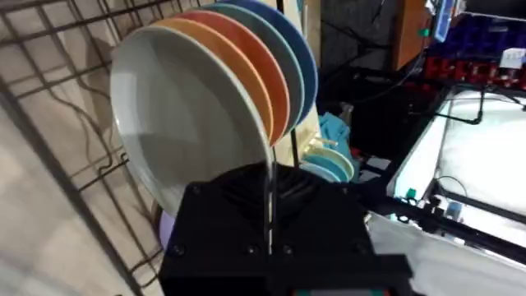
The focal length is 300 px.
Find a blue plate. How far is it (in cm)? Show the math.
Position in the image: (320, 160)
Edges: (307, 154), (347, 177)
Apparent size = √((347 − 307)² + (177 − 154)²) = 46 px
True size ≈ 9.6 cm
Distance from the camera = focal length × true size ÷ apparent size = 300 × 9.6 ÷ 46 = 62.6 cm
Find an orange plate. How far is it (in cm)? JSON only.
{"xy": [205, 35], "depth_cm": 26.8}
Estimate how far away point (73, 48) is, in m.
0.297
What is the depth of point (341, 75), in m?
2.624
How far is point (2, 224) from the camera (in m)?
0.293
